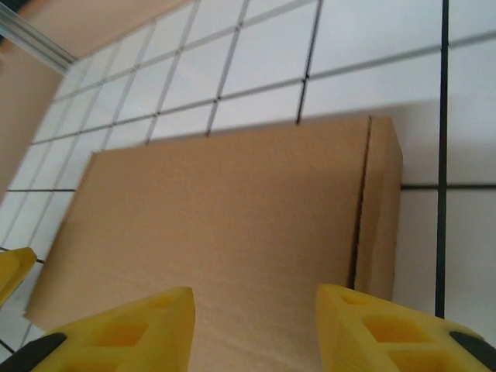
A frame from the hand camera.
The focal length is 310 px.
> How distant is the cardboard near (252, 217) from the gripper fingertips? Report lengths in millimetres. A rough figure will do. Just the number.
79
